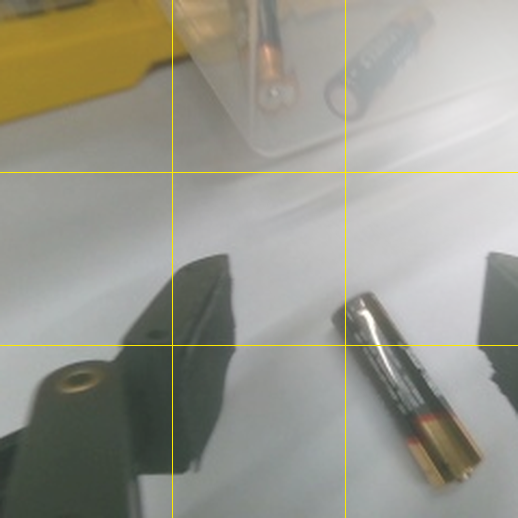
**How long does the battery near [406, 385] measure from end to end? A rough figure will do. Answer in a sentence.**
Tip to tip, the battery near [406, 385] measures about 50 mm.

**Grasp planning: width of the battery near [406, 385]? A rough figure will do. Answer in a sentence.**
The battery near [406, 385] measures 12 mm across.

